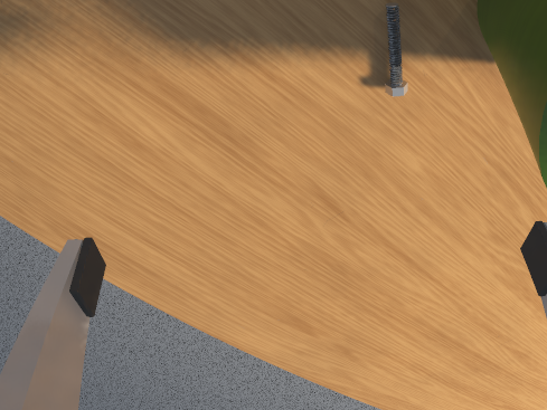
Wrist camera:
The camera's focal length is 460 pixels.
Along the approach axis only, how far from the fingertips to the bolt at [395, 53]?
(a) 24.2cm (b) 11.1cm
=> b
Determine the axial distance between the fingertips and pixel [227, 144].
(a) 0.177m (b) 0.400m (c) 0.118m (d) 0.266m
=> c
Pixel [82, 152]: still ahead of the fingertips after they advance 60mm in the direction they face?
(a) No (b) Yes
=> b
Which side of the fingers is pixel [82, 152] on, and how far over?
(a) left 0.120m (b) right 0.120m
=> a
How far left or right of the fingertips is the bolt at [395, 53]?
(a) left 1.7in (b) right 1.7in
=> b
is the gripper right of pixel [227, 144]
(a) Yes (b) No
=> a
